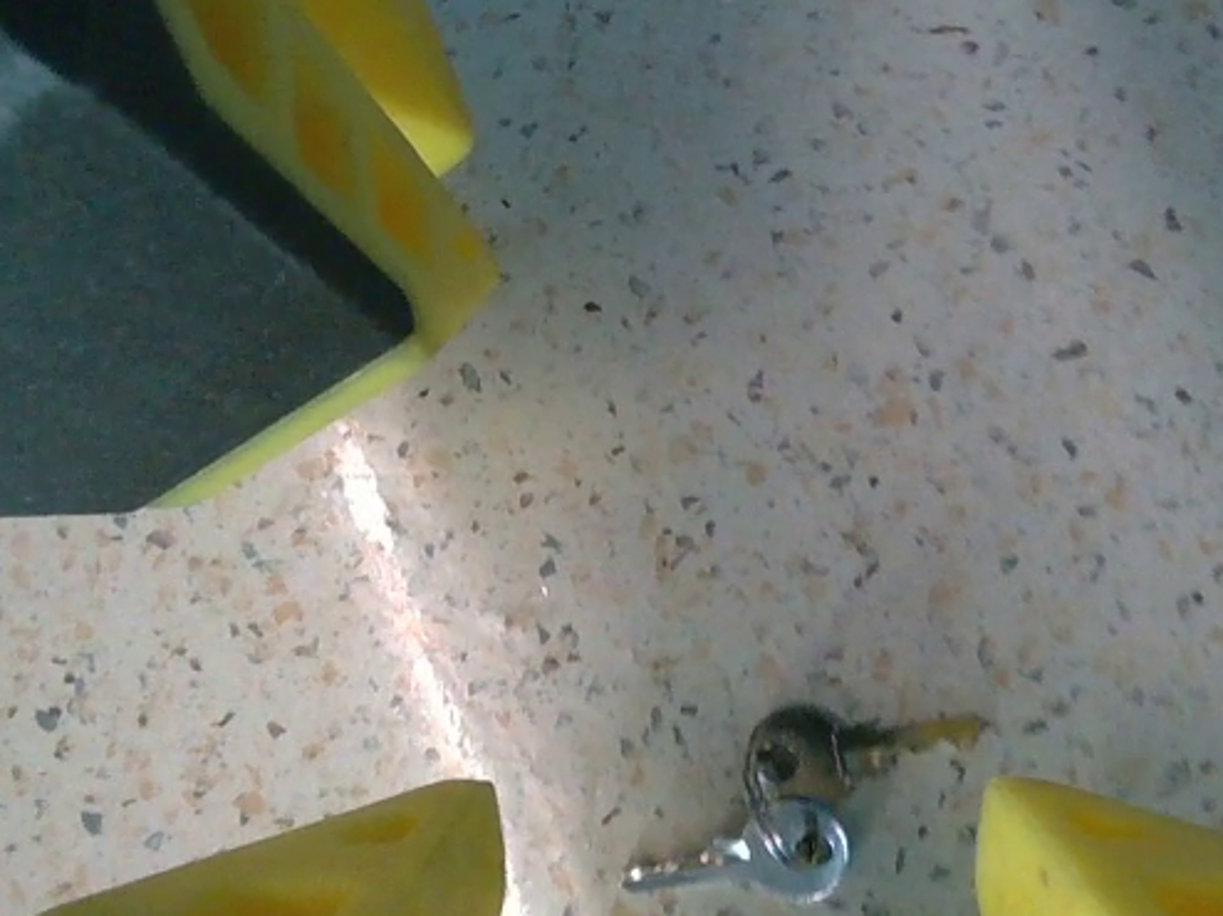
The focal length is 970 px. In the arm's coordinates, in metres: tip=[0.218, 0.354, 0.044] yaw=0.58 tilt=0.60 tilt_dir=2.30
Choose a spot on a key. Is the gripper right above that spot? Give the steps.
Key: pixel (788, 852)
Going straight down, the gripper lands at: (764, 767)
Offset right in the image ≈ 0.002 m
Offset up in the image ≈ -0.011 m
Image right, in the arm's axes = (cos(yaw), sin(yaw)) = (cos(0.58), sin(0.58)) = (0.836, 0.548)
Image up, in the arm's axes = (-sin(yaw), cos(yaw)) = (-0.548, 0.836)
Move = offset right · image right + offset up · image up = 0.002 · (0.836, 0.548) + (-0.011) · (-0.548, 0.836) = (0.008, -0.008) m
Goal = tip + move = (0.218, 0.354) + (0.008, -0.008) = (0.226, 0.346) m
Distance to move = √(0.008² + (-0.008)²) = 0.011 m
Lined up (within 0.02 m)? 0.011 < 0.02, so yes
